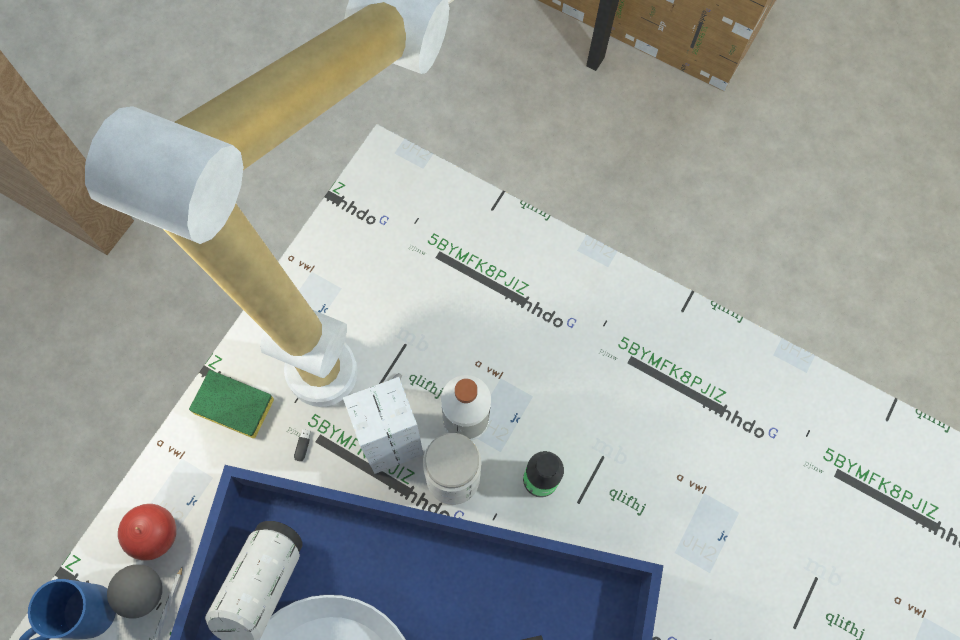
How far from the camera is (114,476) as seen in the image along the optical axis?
7.364 feet

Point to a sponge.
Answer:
(231, 404)

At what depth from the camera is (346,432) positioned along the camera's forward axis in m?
1.345

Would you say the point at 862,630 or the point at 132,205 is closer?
the point at 132,205

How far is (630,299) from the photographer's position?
1.419 meters

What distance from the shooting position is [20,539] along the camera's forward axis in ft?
7.194

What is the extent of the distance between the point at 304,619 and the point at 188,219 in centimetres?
74.5

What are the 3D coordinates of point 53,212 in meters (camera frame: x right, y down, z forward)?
(-1.055, -0.266, 2.294)

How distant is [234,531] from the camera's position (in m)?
1.293

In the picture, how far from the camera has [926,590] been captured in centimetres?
128.5

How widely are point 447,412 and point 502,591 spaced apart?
26.3 centimetres

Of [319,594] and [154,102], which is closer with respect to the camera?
[319,594]

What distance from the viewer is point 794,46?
8.796 ft

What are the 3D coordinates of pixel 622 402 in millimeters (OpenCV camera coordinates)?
(210, 121, 1366)

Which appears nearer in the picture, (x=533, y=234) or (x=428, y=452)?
(x=428, y=452)

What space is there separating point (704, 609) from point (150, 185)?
95.2cm

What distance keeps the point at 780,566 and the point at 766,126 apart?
161.8 centimetres

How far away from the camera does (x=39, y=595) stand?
1.170m
